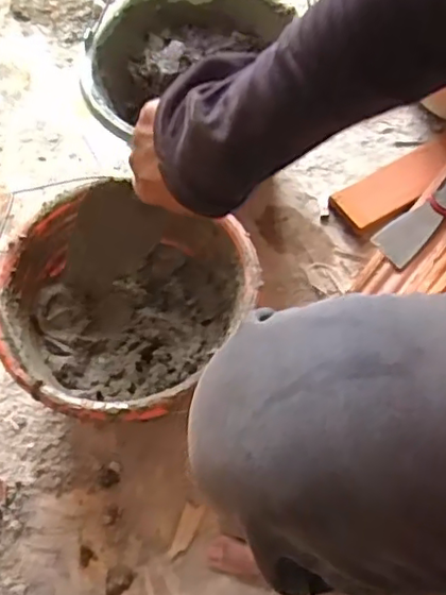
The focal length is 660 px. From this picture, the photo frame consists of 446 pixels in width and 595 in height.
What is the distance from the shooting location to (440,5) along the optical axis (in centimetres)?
34.8

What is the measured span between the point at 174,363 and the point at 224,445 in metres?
0.385

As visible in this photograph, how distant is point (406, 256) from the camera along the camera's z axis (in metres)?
0.772

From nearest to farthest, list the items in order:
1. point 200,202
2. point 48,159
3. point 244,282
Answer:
point 200,202 < point 244,282 < point 48,159

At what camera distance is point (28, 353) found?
1.956ft

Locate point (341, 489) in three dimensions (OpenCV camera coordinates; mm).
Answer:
(45, 71, 249)

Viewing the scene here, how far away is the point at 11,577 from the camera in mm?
645

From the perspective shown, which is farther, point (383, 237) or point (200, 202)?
point (383, 237)

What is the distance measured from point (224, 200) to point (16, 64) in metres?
0.625

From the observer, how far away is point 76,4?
1004 millimetres

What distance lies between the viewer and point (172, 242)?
70.1 cm

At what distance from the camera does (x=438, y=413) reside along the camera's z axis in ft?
0.862

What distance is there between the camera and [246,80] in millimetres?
419

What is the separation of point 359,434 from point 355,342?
0.039 m

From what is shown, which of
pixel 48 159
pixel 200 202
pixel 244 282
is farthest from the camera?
pixel 48 159

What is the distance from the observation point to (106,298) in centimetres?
67.8

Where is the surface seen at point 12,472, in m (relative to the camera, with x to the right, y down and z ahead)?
(-0.212, 0.175, 0.685)

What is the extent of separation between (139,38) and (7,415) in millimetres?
466

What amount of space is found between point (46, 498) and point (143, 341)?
0.184 meters

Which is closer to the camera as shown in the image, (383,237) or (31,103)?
(383,237)

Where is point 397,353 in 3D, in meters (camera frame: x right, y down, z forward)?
(0.072, 0.022, 0.271)

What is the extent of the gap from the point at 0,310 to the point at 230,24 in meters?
0.444
